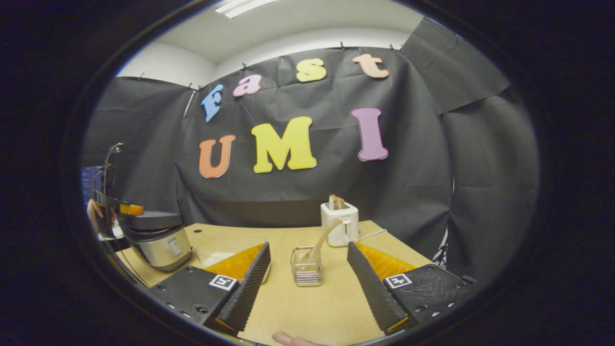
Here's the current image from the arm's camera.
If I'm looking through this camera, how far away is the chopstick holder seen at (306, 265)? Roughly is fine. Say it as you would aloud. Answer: thirty-two centimetres
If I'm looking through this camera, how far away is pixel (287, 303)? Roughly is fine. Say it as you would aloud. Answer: twenty-six centimetres
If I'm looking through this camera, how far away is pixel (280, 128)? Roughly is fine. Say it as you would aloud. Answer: eighty centimetres
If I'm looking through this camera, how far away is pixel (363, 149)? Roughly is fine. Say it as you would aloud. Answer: seventy centimetres
